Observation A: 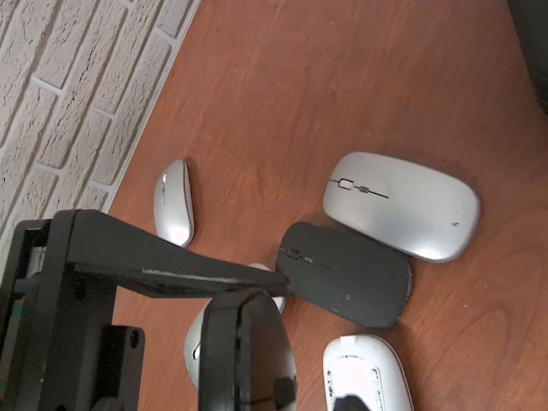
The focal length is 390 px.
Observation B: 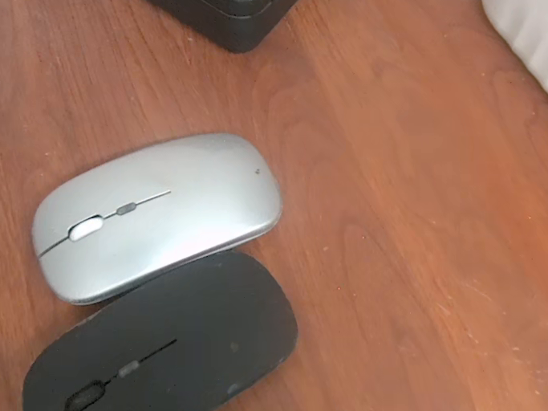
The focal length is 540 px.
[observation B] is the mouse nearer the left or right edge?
left
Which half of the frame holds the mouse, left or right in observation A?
right
